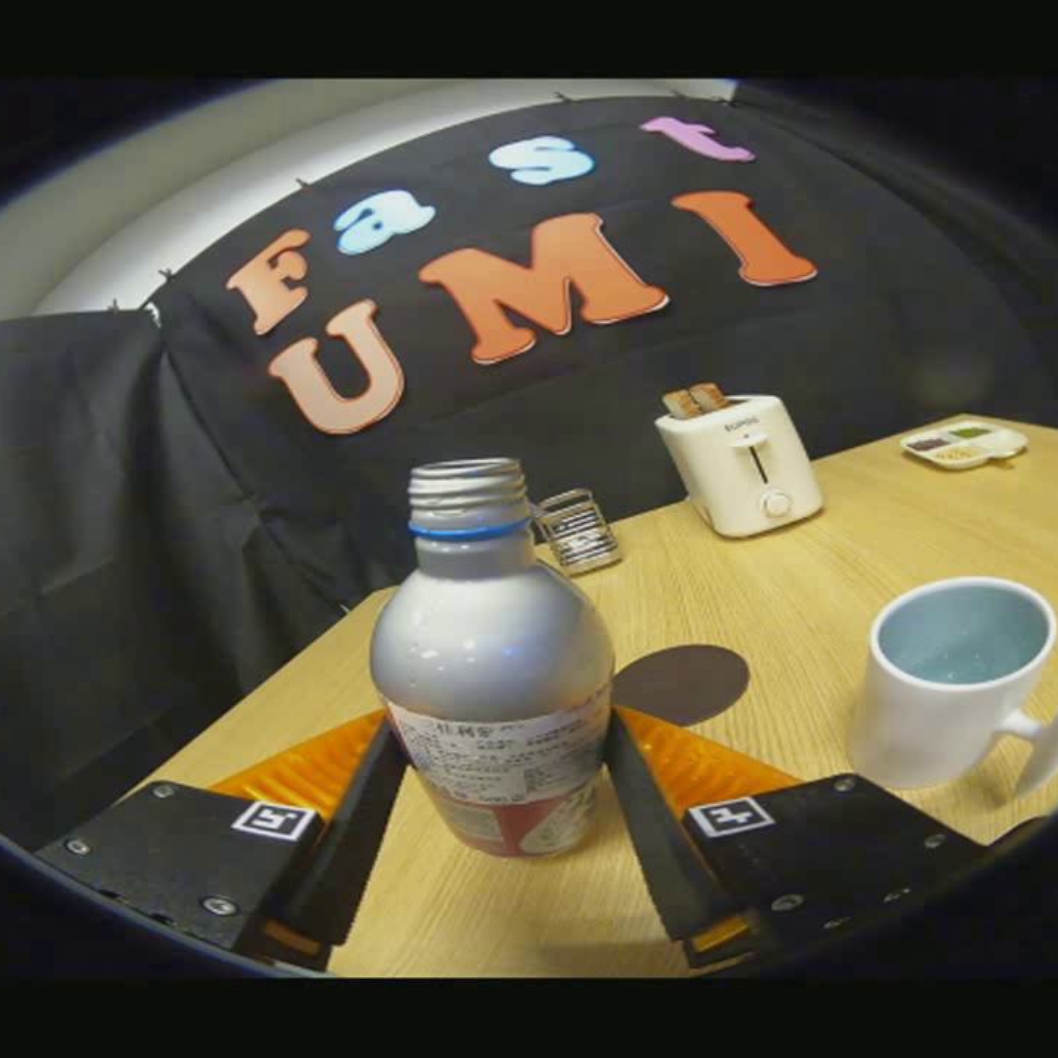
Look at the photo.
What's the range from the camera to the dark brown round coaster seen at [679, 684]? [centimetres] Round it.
27 cm.

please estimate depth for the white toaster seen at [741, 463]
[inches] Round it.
16 in.

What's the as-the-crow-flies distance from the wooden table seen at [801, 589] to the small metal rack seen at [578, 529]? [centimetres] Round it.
Best guess: 26 cm.

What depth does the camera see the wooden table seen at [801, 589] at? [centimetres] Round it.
The camera is 30 cm from the wooden table seen at [801, 589].

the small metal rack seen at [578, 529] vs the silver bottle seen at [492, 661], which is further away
The small metal rack, I'd say.

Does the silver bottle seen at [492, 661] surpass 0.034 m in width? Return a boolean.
True

